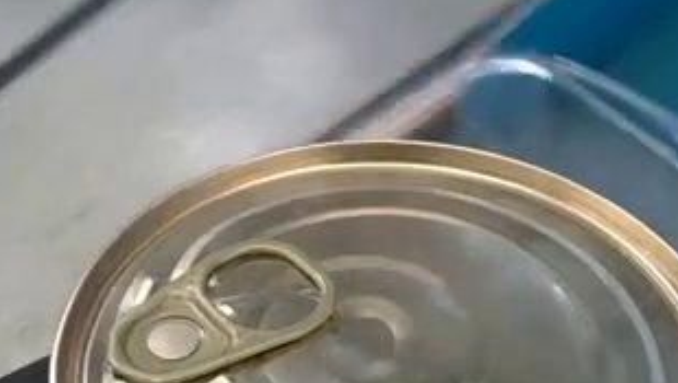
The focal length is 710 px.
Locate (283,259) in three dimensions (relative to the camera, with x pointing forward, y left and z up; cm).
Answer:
(9.2, 0.7, -0.9)

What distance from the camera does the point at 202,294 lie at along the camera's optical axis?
0.09 m

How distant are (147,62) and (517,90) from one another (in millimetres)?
1262

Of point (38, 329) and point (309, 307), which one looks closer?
point (309, 307)

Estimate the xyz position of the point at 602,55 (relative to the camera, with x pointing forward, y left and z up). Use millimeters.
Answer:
(304, -108, 55)

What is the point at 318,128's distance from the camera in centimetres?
131.4

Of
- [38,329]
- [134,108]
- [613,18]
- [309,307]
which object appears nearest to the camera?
[309,307]

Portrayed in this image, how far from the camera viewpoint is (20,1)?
1553 mm

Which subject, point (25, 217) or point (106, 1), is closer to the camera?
point (25, 217)

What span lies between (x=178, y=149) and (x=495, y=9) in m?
0.67

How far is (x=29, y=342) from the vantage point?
3.683 ft

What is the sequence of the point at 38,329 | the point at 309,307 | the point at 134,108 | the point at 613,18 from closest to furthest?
the point at 309,307
the point at 613,18
the point at 38,329
the point at 134,108

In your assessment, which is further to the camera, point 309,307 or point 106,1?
point 106,1

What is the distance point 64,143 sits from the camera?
4.390 ft

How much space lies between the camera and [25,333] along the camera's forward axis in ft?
3.72

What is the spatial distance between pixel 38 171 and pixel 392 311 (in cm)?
134.7

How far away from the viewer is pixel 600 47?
0.980ft

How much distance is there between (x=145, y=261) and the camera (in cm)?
9.2

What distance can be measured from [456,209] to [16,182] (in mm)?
1351

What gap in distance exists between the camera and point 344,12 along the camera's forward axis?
4.775 ft

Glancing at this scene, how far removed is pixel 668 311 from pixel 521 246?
0.75 inches

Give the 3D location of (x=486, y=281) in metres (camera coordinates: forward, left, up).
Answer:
(0.091, -0.019, -0.012)

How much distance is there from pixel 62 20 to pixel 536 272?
1.59 m
